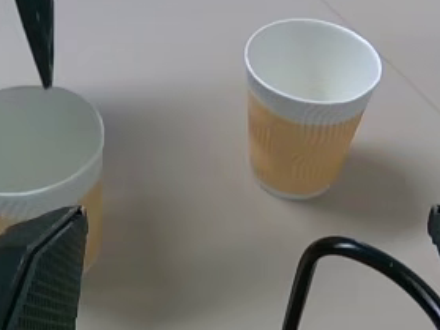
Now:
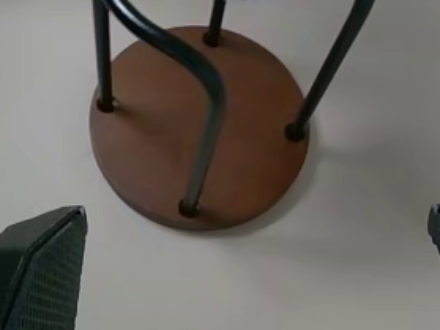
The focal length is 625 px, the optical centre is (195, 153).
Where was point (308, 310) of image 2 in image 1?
out of view
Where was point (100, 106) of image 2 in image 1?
out of view
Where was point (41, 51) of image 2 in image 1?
out of view
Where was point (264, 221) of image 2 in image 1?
out of view
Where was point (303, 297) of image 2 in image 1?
out of view
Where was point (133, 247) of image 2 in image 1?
out of view
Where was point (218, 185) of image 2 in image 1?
out of view
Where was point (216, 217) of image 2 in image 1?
out of view
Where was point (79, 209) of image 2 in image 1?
on the gripper
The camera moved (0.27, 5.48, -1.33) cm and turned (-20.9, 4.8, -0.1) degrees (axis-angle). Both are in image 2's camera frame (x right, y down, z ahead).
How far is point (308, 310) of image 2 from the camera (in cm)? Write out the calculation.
In image 1: out of view, so can't triangulate
Depth ~ 27.0 cm
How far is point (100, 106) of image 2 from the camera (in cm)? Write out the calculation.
In image 1: out of view, so can't triangulate
Depth ~ 28.8 cm
